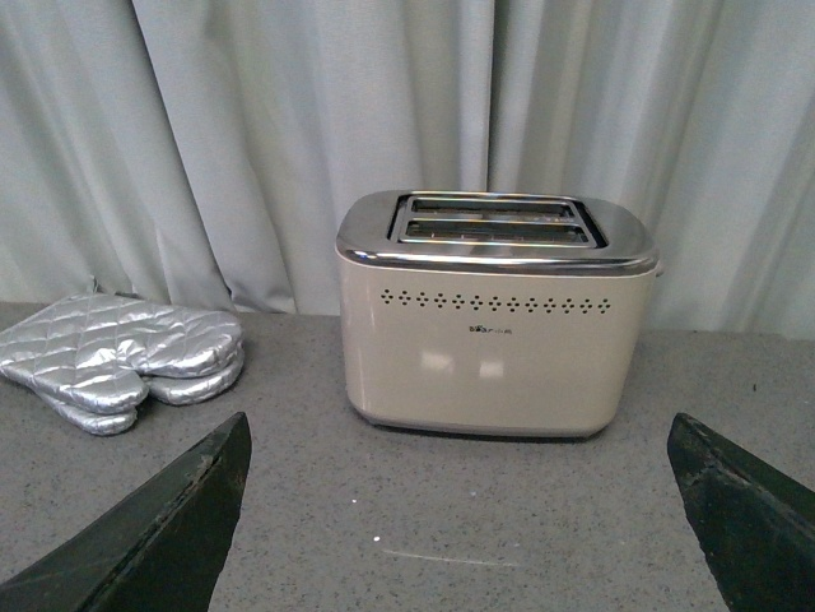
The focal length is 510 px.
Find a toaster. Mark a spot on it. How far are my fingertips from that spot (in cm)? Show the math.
Where the fingertips would meet: pixel (448, 425), depth ~ 10.0 cm
Toaster: pixel (493, 309), depth ~ 38.1 cm
Forward = object depth - fingertip depth = 38.1 - 10.0 = 28.1 cm
Right of the fingertips ~ 5.6 cm
Down from the fingertips ~ -2.4 cm
Distance = sqrt(forward**2 + right**2 + down**2) = sqrt(28.1**2 + 5.6**2 + (-2.4)**2) = 28.8 cm
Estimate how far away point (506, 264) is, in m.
0.362
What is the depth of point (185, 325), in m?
0.544
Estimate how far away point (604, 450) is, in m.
0.448
